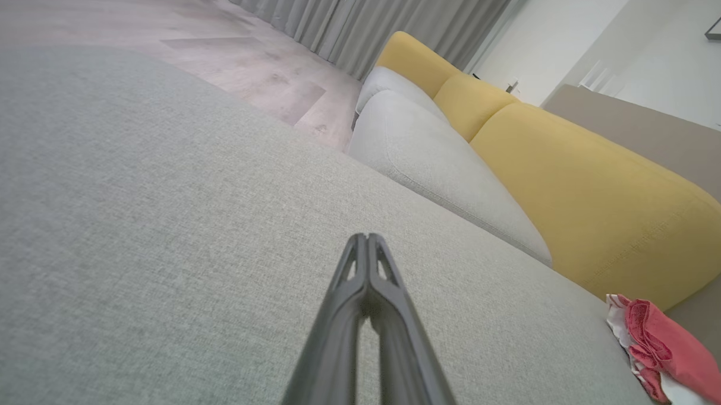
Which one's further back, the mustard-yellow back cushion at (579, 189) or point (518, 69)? Point (518, 69)
